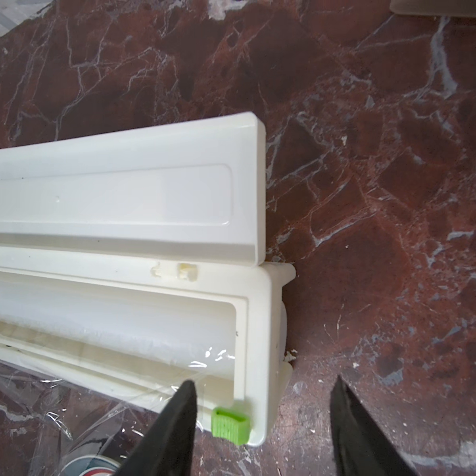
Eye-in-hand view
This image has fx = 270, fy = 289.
<question>Give me the in-plane correction for aiming the gripper at the green slider.</question>
<answer>1.6 centimetres left and 5.7 centimetres down in the gripper's own frame.</answer>
<question>Robot, how far forward along the tool axis is the green slider from your fingertips?</question>
<answer>Estimated 2.2 centimetres.</answer>
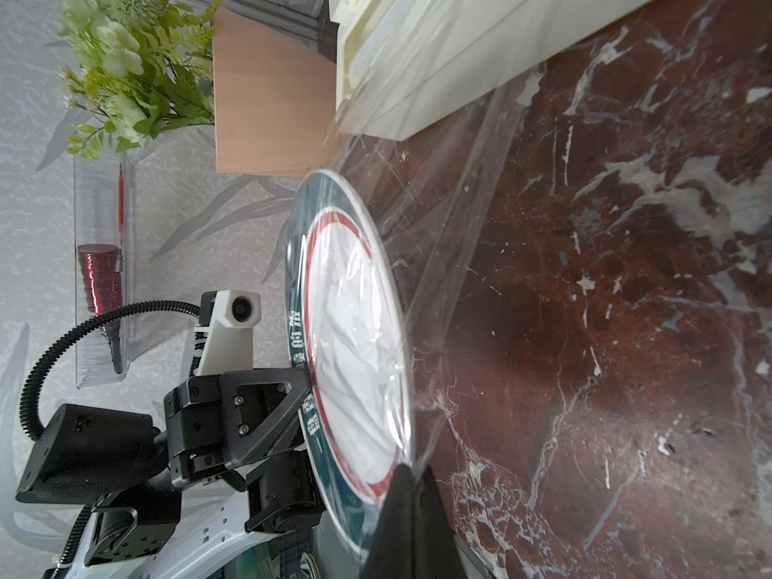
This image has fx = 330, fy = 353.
<question>Robot, how far forward along the tool axis is the plate at (353,351) from your fingertips?</question>
<answer>Estimated 8.5 centimetres.</answer>
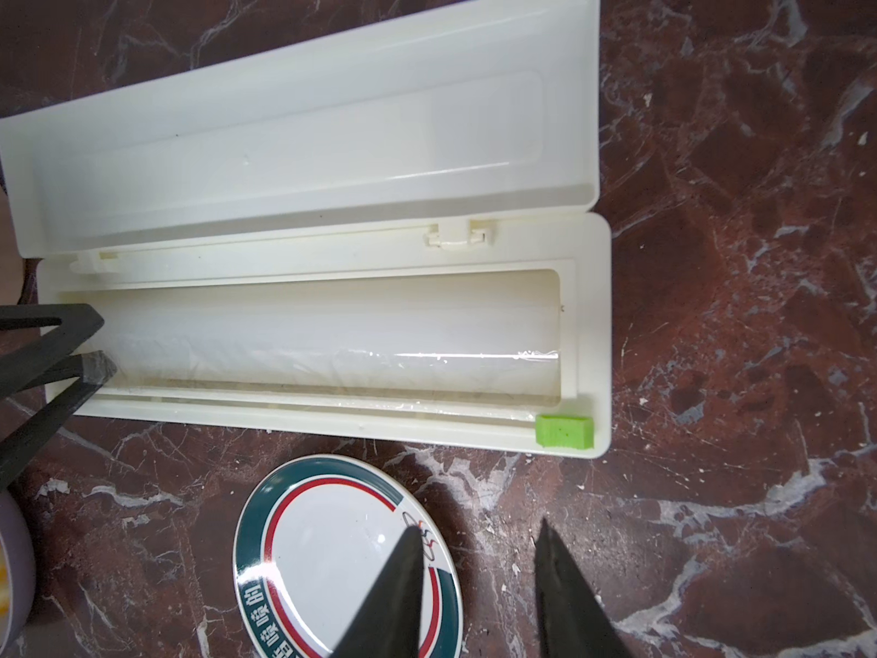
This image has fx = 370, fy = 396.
<question>Robot, how far forward along the tool axis is the green slider from your fingertips?</question>
<answer>Estimated 5.0 centimetres.</answer>
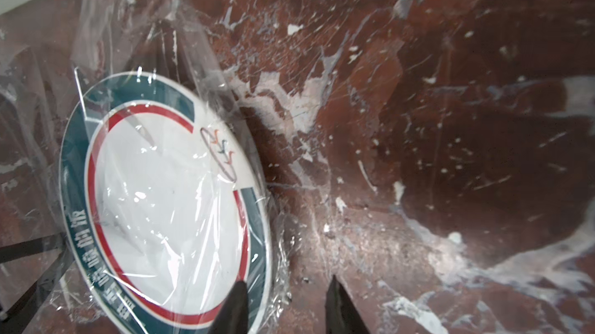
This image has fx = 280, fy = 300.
<question>Robot, how far forward along the tool axis is the plastic wrap at (170,210) from your fingertips?</question>
<answer>Estimated 8.3 centimetres.</answer>
